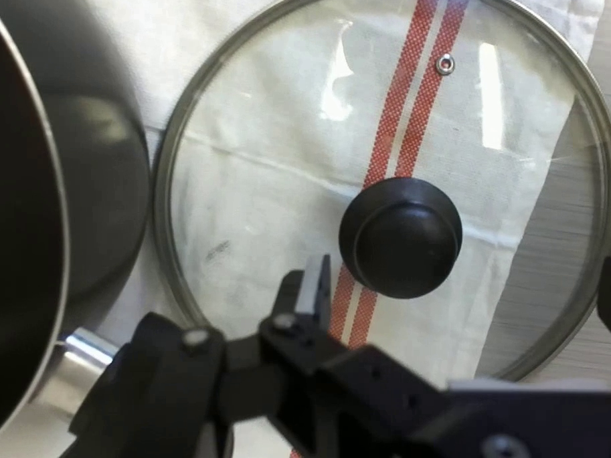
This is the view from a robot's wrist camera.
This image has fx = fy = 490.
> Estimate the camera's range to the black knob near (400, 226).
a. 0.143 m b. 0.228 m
b. 0.228 m
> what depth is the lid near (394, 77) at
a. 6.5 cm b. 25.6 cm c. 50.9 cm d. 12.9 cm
b. 25.6 cm
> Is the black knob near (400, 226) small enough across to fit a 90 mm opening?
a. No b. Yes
b. Yes
